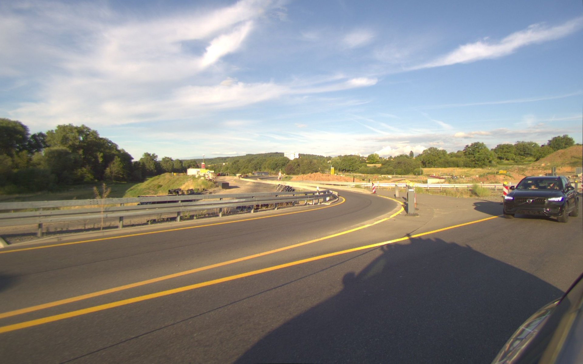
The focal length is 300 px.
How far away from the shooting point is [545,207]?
1114 cm

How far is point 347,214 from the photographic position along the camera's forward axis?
45.1ft

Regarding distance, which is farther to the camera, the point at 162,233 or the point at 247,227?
the point at 247,227

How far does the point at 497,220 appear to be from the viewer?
11.5 metres

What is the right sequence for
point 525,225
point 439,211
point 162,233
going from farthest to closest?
1. point 439,211
2. point 525,225
3. point 162,233

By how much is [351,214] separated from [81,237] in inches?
398

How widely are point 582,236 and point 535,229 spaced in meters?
1.27

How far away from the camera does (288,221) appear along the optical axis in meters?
11.5

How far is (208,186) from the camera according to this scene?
4849 cm

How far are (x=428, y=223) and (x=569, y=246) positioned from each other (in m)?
4.07

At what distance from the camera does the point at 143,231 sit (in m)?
8.92

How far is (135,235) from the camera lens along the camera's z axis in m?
8.27

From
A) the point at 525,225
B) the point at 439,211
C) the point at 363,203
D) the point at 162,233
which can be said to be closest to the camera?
the point at 162,233

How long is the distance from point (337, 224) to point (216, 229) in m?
4.11

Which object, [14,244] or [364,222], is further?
[364,222]

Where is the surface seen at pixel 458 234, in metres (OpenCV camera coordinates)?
(4.81, 1.53, 8.47)

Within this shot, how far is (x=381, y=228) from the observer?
31.6 feet

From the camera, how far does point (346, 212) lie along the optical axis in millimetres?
14715

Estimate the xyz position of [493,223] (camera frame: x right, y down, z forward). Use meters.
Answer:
(7.42, 1.55, 10.86)

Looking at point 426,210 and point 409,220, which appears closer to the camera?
point 409,220

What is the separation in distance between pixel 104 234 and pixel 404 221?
9890mm

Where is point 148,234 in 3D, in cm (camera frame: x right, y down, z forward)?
(-391, 151, 846)

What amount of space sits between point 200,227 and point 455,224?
349 inches
